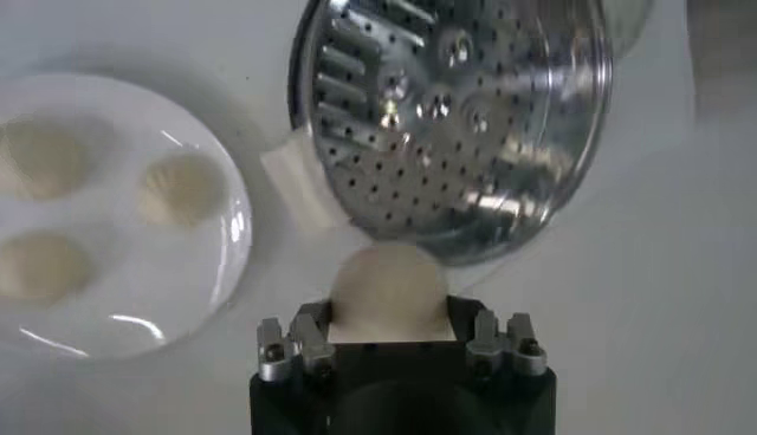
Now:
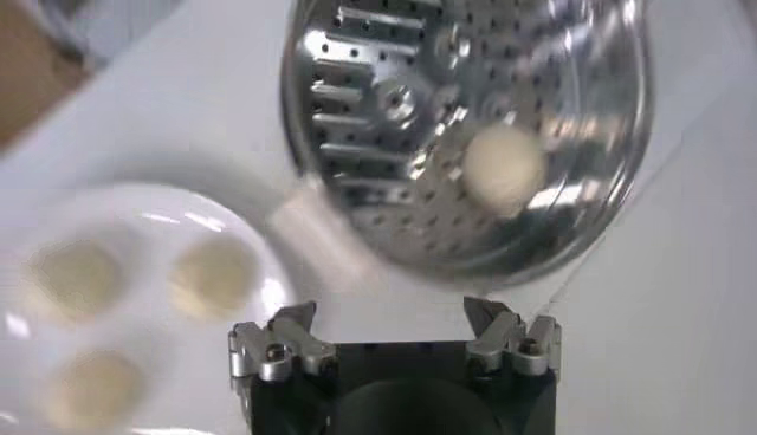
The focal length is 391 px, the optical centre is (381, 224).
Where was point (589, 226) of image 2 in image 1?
[520, 233]
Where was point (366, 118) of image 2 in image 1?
[363, 90]
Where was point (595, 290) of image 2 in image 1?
[510, 284]
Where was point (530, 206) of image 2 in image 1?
[480, 204]
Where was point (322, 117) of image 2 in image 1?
[325, 77]
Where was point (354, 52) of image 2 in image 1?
[368, 27]
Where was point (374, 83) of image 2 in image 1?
[379, 60]
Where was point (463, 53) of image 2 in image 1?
[461, 57]
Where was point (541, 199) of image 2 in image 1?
[490, 200]
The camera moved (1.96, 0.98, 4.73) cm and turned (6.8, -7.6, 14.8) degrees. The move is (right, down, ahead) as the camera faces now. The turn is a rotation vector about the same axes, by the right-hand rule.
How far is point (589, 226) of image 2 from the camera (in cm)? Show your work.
In image 1: (520, 233)
Lens distortion: small
With the camera's turn undone = (520, 233) rotated by (-6.8, 7.6, -14.8) degrees = (586, 236)
Shift in y = 236 - 226 = 10 px
Pixels from centre = 236 - 224 = 12 px
Depth = (focal length * move down - pixels from centre * move ahead) / shift = (391 * 0.98 - 12 * 4.73) / 10 = (383.18 - 56.76) / 10 = 326.42 / 10 = 32.6 cm
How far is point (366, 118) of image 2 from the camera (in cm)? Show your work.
In image 1: (363, 90)
Lens distortion: small
With the camera's turn undone = (363, 90) rotated by (-6.8, 7.6, -14.8) degrees = (387, 142)
Shift in y = 142 - 118 = 24 px
Pixels from centre = 142 - 224 = -82 px
Depth = (focal length * move down - pixels from centre * move ahead) / shift = (391 * 0.98 - (-82) * 4.73) / 24 = (383.18 - (-387.86)) / 24 = 771.04 / 24 = 32.1 cm
